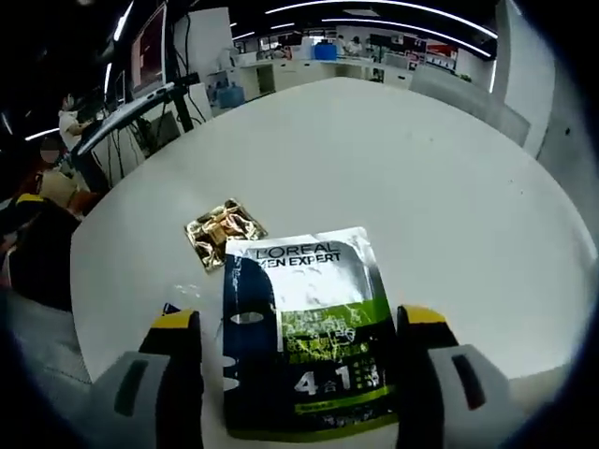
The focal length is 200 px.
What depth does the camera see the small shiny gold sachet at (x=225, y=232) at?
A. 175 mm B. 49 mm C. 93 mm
A. 175 mm
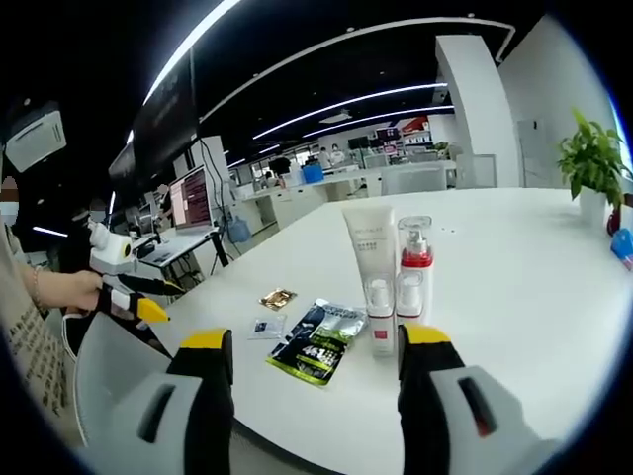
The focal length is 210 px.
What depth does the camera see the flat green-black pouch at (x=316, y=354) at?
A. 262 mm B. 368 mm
A. 262 mm
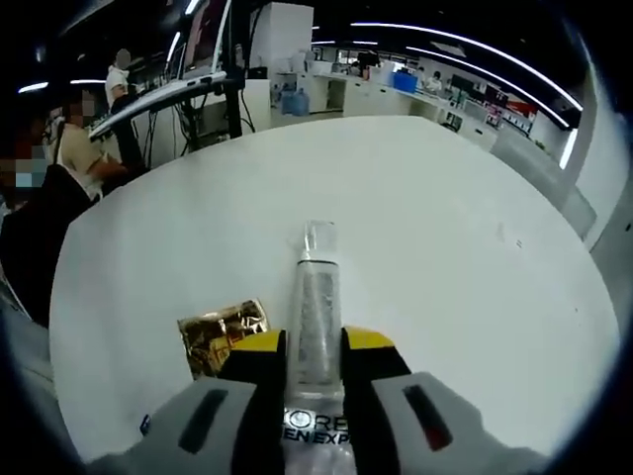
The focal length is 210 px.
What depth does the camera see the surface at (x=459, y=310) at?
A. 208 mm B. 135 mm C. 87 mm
B. 135 mm
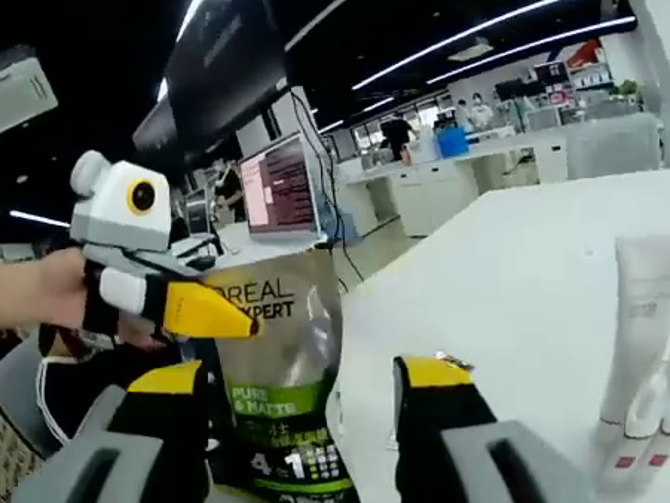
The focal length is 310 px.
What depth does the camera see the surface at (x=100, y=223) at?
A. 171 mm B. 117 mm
A. 171 mm
